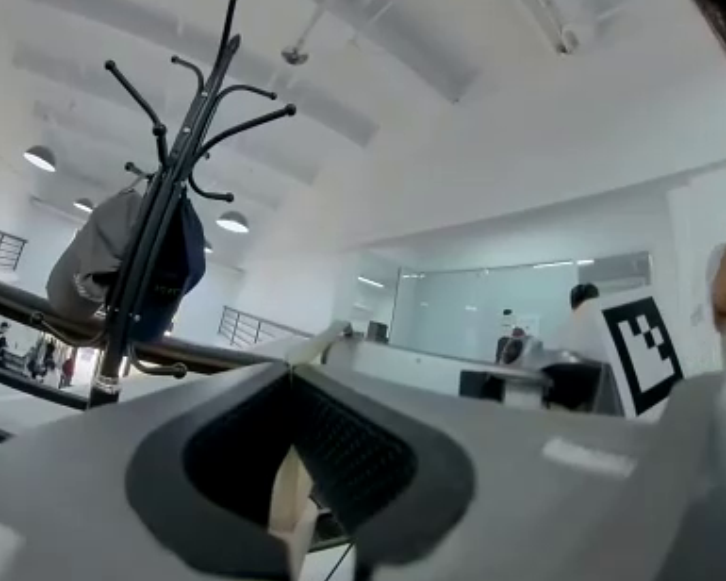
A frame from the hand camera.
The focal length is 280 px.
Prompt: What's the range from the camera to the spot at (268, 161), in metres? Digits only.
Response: 4.032

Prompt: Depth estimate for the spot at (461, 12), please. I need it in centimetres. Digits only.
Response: 164.7

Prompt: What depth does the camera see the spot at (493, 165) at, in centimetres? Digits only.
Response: 227.3

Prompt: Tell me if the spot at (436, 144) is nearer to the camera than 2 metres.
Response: no

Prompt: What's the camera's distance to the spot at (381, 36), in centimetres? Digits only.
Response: 188.9

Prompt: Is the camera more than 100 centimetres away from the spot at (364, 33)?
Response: yes

